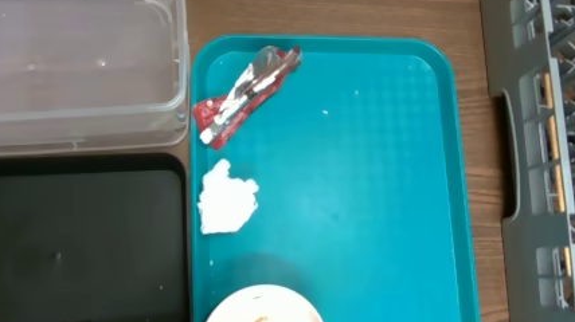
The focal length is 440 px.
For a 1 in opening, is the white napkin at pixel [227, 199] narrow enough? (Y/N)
N

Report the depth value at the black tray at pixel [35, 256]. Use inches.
16.9 in

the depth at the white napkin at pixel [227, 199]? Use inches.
17.4 in

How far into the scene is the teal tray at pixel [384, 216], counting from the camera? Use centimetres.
49.3 cm

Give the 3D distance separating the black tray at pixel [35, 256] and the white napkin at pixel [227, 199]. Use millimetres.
197 mm

